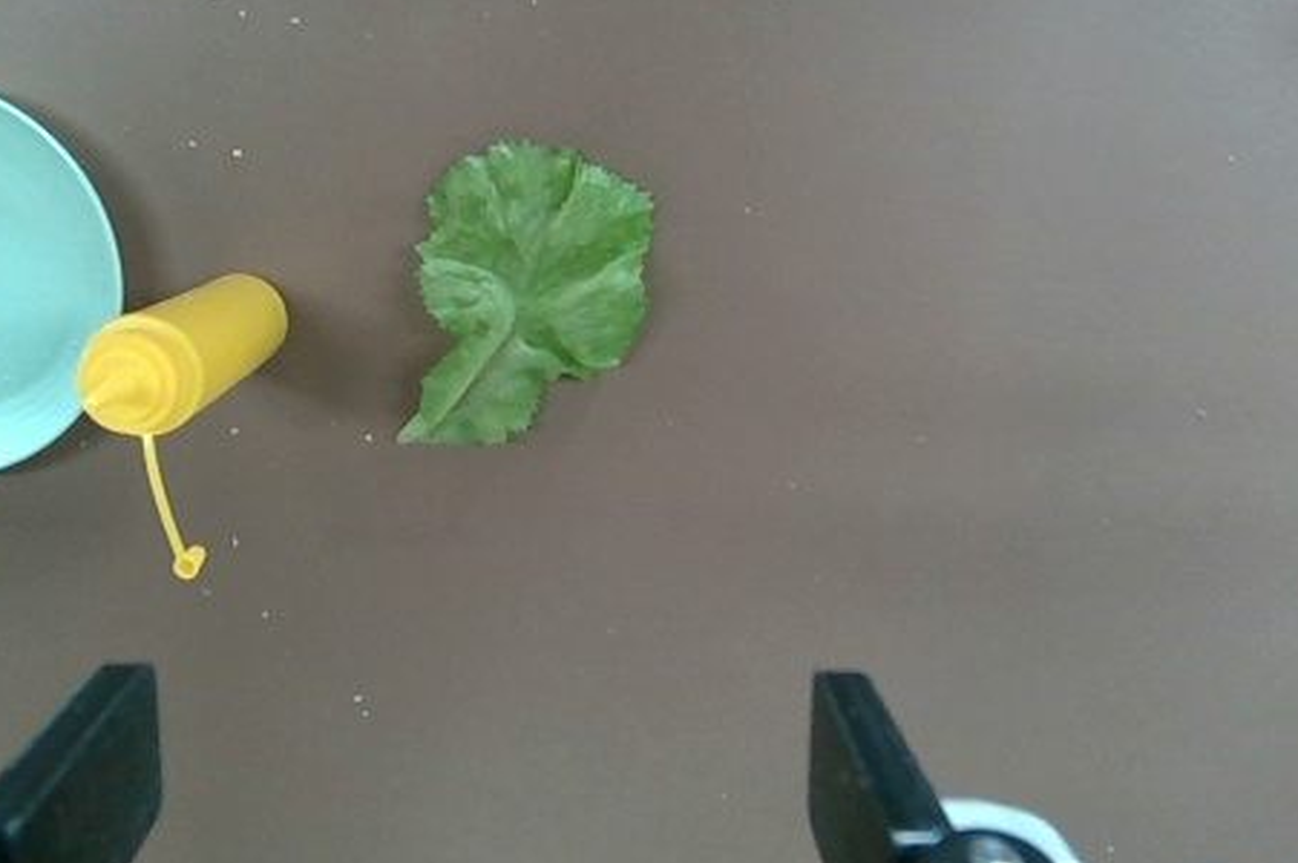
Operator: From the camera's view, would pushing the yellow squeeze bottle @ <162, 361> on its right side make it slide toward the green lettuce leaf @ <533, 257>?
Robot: no
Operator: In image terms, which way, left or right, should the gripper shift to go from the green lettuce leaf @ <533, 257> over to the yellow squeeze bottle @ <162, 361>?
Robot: left
